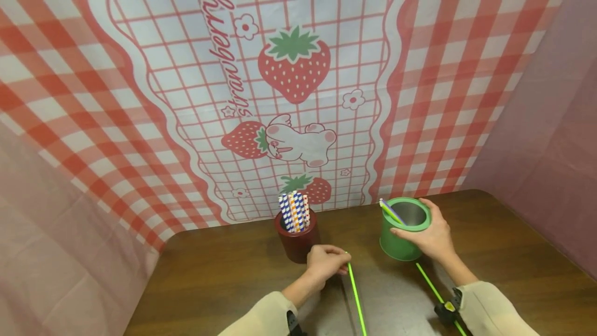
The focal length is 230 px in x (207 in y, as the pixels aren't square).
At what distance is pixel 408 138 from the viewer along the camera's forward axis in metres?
0.544

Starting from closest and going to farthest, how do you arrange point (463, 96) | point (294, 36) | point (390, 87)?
point (294, 36), point (390, 87), point (463, 96)

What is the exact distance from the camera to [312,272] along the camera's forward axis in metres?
0.426

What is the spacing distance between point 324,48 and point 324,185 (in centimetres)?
37.4

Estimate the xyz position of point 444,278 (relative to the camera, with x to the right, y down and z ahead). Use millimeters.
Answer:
(332, 271, 496)

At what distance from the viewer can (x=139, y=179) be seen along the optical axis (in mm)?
568

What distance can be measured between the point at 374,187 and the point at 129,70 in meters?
0.632

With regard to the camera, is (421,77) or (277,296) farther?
(421,77)

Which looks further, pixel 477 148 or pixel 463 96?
pixel 477 148

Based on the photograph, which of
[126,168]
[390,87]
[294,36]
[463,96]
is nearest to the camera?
[294,36]

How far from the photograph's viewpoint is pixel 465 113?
0.517 meters

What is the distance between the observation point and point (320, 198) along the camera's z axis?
67.0 centimetres

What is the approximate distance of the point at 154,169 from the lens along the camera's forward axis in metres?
0.553

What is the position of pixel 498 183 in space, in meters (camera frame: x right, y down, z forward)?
(0.566, 0.050, 0.624)

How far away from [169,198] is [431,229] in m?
0.647

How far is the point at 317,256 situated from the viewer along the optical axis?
0.472 meters

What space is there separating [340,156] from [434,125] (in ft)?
0.752

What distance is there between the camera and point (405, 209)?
1.724 feet

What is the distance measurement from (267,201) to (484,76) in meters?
0.595

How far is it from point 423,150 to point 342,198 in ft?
0.850

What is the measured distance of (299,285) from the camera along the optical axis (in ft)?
1.337

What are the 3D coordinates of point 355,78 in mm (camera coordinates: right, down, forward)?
(115, -183, 422)

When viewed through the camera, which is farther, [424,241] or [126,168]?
[126,168]
